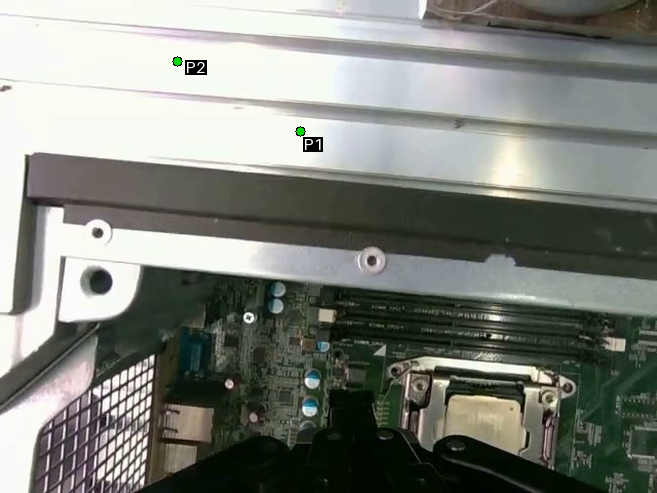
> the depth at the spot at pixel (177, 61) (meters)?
0.245 m from the camera.
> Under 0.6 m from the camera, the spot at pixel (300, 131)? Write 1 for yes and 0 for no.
1
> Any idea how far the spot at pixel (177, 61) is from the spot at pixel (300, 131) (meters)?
Straight line: 0.086 m.
